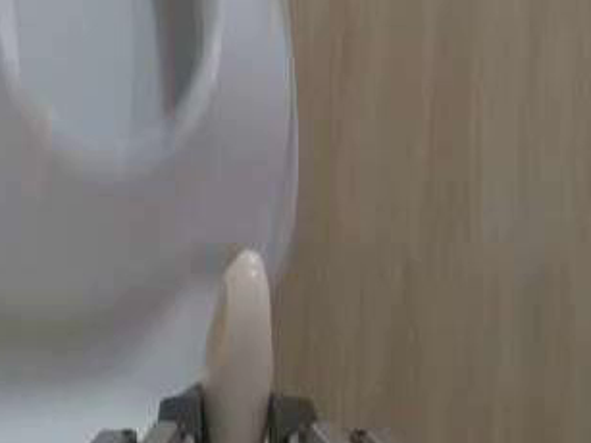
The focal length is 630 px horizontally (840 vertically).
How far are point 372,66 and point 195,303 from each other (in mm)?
438

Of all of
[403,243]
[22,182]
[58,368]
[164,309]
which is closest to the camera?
[22,182]

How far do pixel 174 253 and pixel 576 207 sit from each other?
0.437 m

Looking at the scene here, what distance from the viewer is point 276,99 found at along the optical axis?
1.544ft

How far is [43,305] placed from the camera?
1.127 ft

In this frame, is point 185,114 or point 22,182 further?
point 185,114

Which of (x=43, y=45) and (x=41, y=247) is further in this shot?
(x=43, y=45)

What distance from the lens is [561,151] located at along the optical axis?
0.674 metres

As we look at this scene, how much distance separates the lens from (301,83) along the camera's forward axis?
0.852 metres

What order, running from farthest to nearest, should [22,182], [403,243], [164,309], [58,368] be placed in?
[403,243], [164,309], [58,368], [22,182]

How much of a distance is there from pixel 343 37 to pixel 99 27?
44.8 centimetres

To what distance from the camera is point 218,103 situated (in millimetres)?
415

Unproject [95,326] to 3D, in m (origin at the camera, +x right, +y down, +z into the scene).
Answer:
(-0.127, 0.049, 0.379)

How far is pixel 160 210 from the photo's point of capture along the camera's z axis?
38.9cm

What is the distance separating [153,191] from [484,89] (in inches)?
18.23

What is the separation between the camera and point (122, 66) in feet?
1.465

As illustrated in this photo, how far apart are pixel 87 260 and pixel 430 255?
46.7 cm

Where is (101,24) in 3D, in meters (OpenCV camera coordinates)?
(-0.140, -0.106, 0.432)

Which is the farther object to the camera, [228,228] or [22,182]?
[228,228]

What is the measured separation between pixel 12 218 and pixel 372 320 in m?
0.518

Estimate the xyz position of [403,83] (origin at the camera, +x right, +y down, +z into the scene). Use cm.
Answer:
(12.6, -12.5, 77.4)

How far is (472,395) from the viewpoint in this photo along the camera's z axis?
69.3cm

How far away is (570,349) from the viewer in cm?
65.0
